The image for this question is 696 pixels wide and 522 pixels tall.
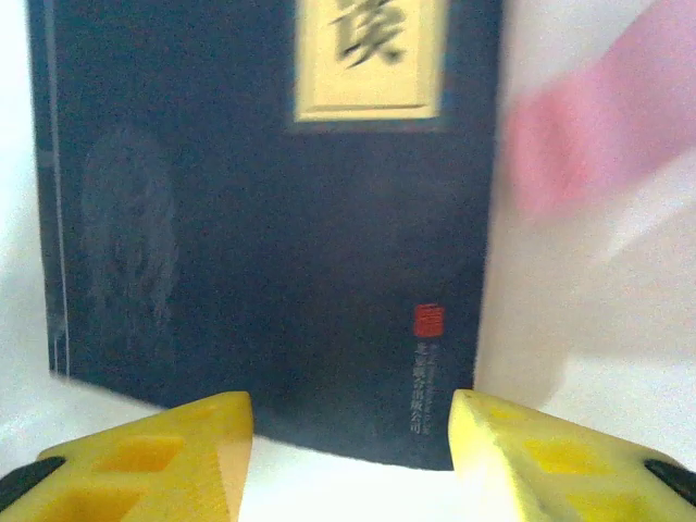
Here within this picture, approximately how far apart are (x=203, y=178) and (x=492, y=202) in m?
0.068

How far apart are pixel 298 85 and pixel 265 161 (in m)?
0.018

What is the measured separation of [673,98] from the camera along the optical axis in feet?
0.254

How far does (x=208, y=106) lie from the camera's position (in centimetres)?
10.2

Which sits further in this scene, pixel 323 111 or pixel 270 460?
pixel 270 460

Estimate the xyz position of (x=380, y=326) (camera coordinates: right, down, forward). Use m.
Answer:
(0.008, 0.015, 0.096)

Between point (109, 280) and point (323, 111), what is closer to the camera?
point (323, 111)

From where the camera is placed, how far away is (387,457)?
0.104 m

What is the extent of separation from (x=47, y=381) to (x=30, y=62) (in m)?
0.105

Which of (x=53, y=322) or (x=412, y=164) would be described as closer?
(x=412, y=164)

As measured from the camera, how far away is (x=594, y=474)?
2.41 inches

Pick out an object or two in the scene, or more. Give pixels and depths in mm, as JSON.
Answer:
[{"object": "book", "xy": [261, 218], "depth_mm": 101}, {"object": "pink strap", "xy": [609, 131], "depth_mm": 82}]

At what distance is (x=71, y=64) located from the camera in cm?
11.6

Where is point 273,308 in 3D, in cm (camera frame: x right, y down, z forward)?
(-1.8, 1.2, 10.5)

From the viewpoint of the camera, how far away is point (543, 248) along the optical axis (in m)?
0.089

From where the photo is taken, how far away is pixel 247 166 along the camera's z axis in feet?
0.329

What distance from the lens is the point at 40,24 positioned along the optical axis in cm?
11.8
